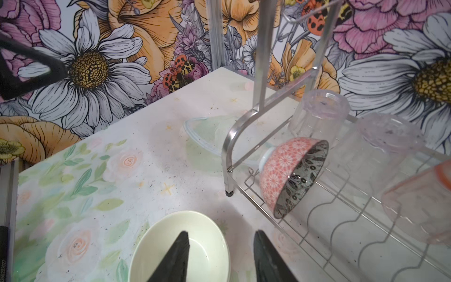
1. Is the rack located at [337, 215] to the right or left of the gripper in the image?
right
2. In the image, should the pinkish cup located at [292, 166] move up or down to reach the rack located at [337, 215]?
down
3. Horizontally, is the pinkish cup to the left or right of the gripper in the frame?
right
4. Does moving the rack located at [337, 215] to where the pinkish cup is mean moving it farther from the camera or closer to the camera?
closer
